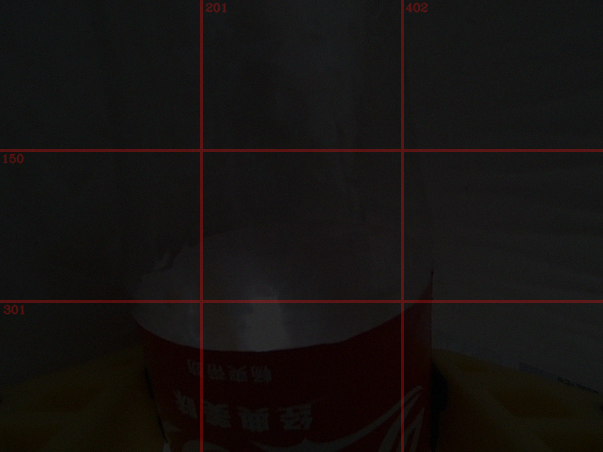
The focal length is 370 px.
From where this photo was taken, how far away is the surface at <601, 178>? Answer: 9.8 cm
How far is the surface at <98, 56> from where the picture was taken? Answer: 7.9 cm
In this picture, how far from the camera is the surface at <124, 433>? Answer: 6.6 cm
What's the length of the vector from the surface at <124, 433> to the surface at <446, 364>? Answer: 6.5 cm
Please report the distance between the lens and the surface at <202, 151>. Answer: 9.8 cm
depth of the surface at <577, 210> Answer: 10.5 cm
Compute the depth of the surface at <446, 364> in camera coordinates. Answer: 8.0 cm
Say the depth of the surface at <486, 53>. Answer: 11.8 cm
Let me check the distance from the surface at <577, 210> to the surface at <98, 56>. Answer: 13.0 cm
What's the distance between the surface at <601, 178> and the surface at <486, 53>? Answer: 5.1 cm
